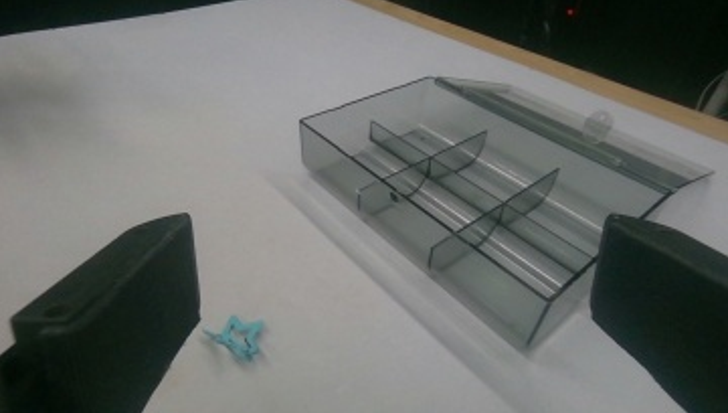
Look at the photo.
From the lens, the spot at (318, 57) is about 47.9 cm away.
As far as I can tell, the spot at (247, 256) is 24.5 cm from the camera.
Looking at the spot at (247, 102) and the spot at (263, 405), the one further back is the spot at (247, 102).
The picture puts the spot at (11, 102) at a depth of 36.4 cm.
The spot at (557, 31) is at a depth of 199.4 cm.
